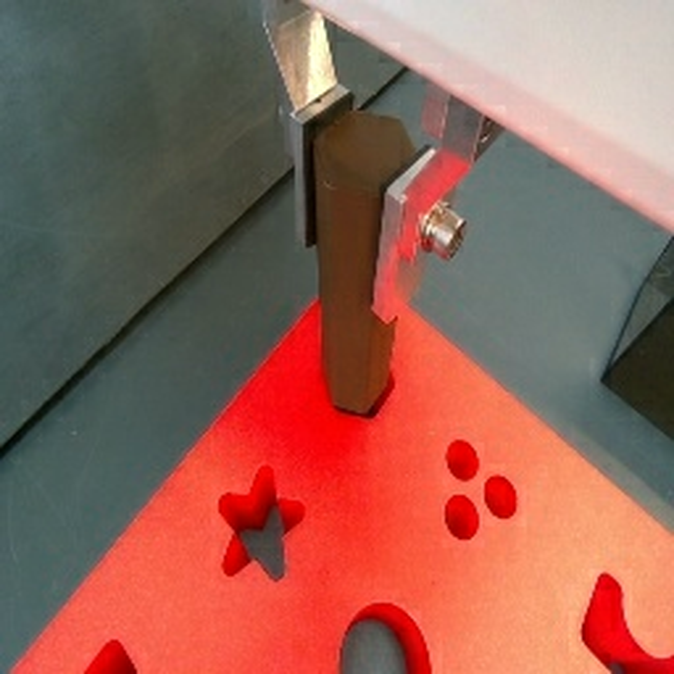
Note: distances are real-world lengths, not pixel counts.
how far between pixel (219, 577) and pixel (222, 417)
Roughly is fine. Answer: 0.05 meters
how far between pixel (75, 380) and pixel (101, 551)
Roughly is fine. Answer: 0.09 meters
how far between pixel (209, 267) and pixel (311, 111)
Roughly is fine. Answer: 0.19 meters
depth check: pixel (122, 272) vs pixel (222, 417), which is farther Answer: Pixel (122, 272)
